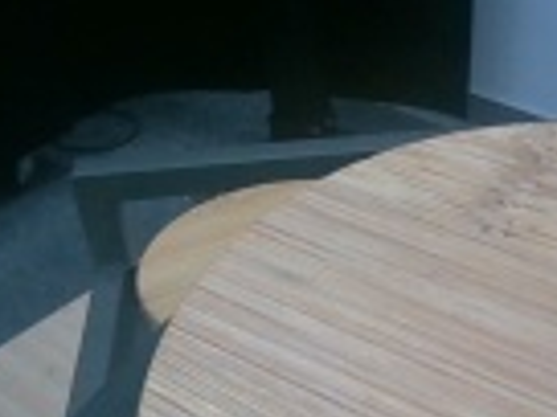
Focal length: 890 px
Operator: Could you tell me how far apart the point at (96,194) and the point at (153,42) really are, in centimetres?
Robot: around 163.1 cm
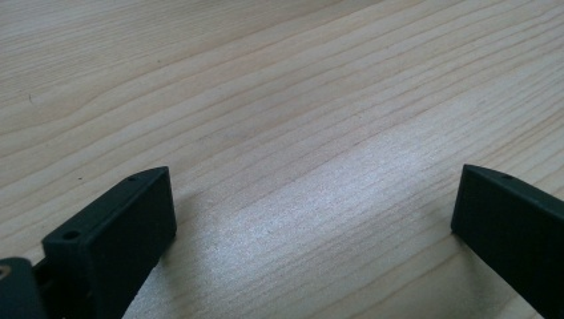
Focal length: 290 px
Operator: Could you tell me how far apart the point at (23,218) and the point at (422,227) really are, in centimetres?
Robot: around 19.0 cm
